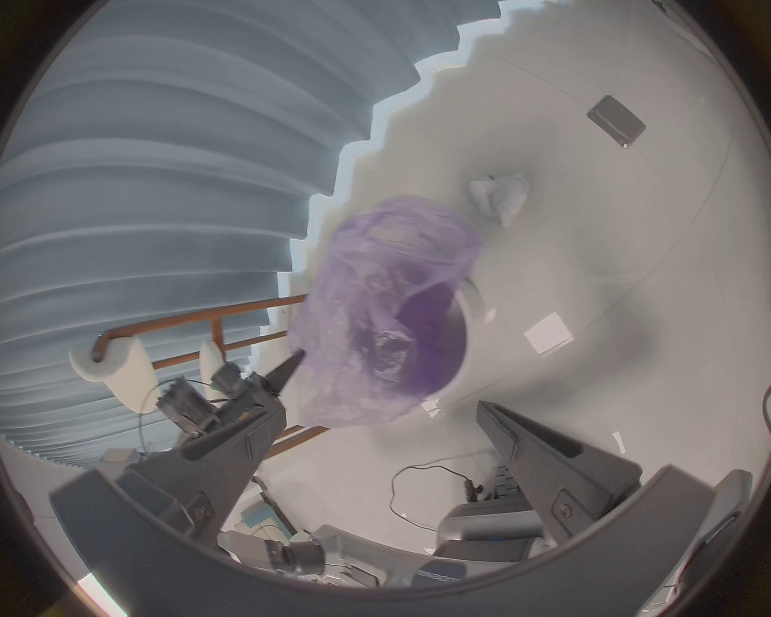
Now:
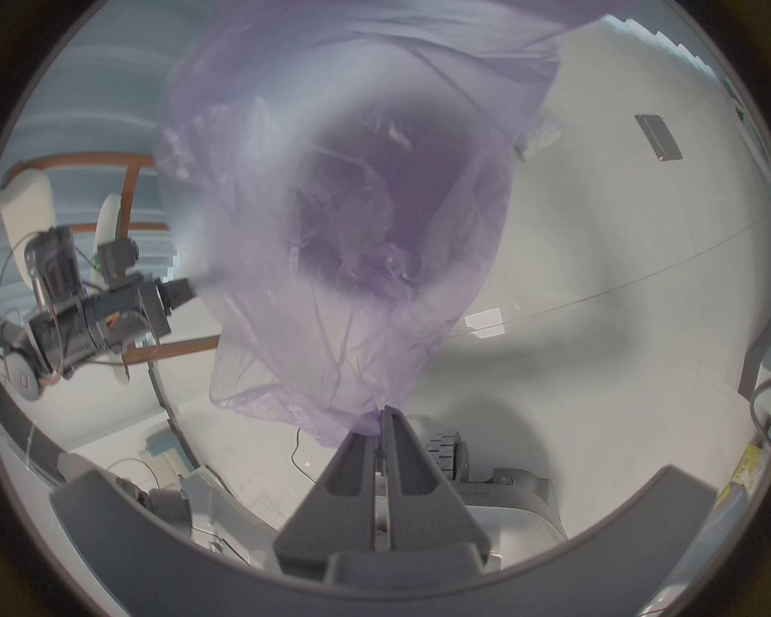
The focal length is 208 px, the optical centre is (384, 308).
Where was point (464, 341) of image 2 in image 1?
[504, 385]
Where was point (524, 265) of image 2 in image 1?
[532, 314]
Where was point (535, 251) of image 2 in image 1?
[538, 300]
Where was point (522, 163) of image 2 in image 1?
[504, 230]
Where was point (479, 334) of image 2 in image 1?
[513, 376]
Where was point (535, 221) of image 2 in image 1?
[530, 275]
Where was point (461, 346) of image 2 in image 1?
[503, 389]
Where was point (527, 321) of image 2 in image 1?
[548, 356]
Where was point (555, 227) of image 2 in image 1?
[549, 273]
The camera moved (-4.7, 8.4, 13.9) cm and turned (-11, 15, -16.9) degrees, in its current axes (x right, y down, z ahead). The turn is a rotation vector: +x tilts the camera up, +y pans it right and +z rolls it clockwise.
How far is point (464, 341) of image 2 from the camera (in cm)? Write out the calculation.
Same point in image 1: (504, 385)
Lens distortion: too large to triangulate
Depth ~ 38.3 cm
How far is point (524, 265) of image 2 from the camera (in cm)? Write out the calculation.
Same point in image 1: (532, 314)
Lens distortion: too large to triangulate
Depth ~ 32.4 cm
